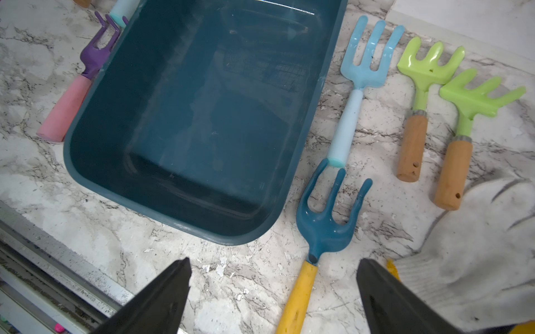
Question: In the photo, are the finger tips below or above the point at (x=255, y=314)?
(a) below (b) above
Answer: b

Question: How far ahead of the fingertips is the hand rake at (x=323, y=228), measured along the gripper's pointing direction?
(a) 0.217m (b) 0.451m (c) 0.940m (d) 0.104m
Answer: d

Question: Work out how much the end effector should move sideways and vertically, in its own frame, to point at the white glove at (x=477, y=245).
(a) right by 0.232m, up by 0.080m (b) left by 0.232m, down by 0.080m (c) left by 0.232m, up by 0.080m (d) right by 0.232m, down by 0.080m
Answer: d

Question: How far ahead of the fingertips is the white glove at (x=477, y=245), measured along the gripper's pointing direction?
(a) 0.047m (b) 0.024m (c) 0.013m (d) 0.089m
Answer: d

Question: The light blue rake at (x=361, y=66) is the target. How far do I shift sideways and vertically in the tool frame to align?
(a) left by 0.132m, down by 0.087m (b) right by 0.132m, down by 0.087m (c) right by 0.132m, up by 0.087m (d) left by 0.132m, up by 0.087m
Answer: c

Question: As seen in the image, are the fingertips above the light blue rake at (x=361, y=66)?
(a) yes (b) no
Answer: b

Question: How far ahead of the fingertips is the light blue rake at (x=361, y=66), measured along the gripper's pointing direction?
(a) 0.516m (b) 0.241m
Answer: b

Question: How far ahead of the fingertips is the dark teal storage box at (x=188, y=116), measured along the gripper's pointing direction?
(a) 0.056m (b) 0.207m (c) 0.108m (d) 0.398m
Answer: b

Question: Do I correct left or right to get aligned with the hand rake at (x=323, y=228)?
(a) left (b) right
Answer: b

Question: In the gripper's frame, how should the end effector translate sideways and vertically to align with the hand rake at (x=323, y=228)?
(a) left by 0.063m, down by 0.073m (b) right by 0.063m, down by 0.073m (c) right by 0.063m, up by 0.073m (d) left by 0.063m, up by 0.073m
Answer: b

